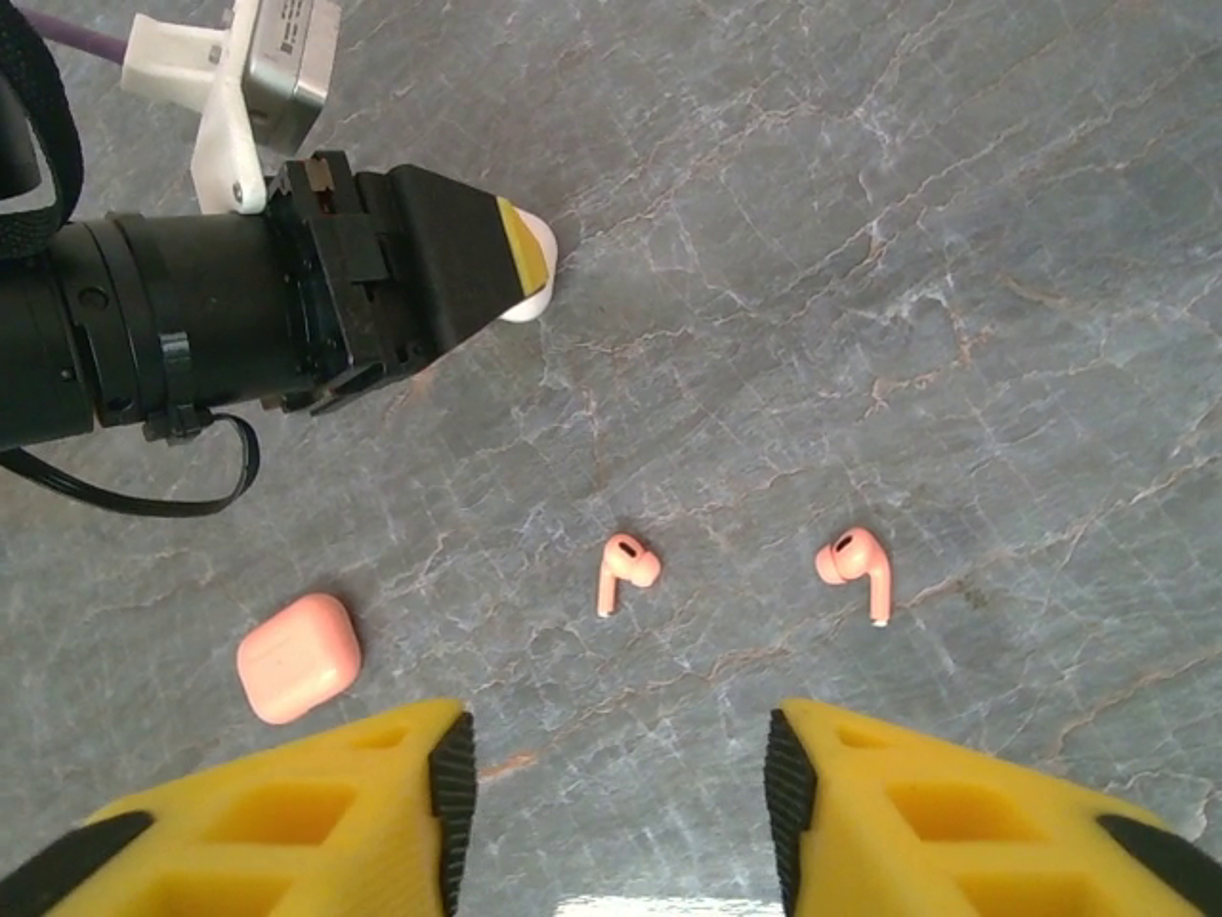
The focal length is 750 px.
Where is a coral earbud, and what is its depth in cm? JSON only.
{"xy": [854, 554], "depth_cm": 24.3}
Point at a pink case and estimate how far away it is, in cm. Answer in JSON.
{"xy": [298, 658], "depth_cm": 31.9}
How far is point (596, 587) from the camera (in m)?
0.292
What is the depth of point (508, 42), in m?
0.334
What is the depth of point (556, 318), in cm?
31.0
